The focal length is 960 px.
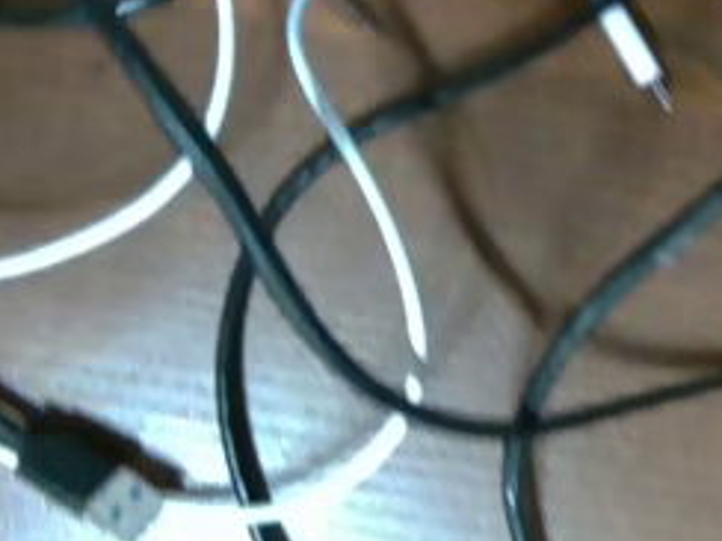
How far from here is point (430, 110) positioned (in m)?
0.219

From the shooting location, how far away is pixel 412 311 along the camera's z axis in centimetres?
22.4

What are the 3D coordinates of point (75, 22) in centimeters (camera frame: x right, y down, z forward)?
(-6.0, -5.3, 22.7)

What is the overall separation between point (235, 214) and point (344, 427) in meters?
0.054

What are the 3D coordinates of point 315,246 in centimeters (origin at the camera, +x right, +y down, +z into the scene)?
(-0.9, -0.5, 22.6)

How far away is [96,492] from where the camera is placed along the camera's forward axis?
0.770 feet

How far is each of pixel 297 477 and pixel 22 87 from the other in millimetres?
105

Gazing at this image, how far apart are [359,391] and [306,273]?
0.030 meters

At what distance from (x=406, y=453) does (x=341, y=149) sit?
0.236ft

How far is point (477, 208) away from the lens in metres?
0.220

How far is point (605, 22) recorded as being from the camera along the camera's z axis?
0.210 m

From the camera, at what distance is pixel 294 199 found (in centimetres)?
22.5

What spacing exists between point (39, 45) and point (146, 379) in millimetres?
77

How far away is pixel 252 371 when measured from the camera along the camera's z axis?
23.0cm

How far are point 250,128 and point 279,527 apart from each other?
9.3 cm

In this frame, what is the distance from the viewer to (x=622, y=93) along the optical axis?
214 millimetres

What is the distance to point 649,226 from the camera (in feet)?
0.708

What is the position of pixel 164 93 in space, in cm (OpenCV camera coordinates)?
(-4.1, -3.8, 22.3)
